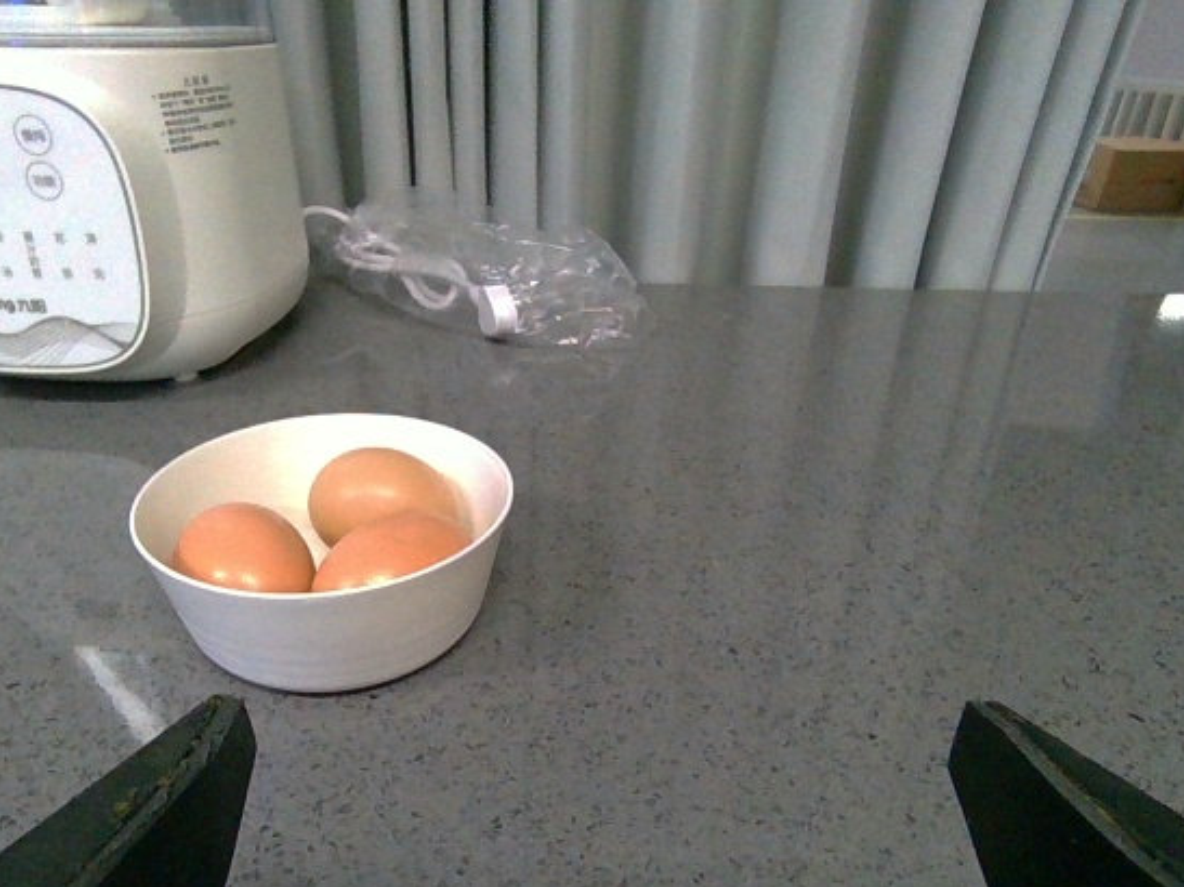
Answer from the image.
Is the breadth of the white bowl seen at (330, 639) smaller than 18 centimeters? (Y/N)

Y

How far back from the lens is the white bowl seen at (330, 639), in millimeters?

238 millimeters

